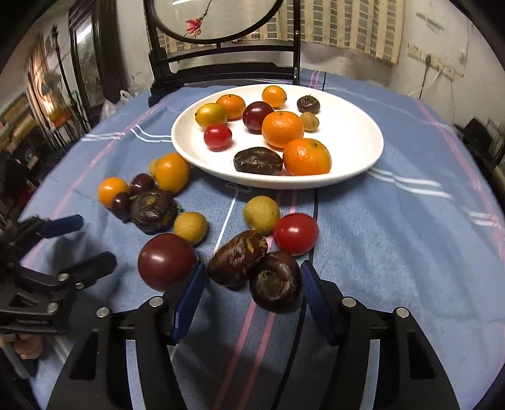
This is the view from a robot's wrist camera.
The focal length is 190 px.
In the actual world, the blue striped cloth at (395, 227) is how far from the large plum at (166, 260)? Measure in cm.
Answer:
18.3
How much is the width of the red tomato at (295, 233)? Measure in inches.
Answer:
1.2
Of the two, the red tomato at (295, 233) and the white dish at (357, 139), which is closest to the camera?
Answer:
red tomato
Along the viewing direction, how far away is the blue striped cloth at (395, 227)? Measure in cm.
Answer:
14.1
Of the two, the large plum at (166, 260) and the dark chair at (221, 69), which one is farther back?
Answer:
dark chair
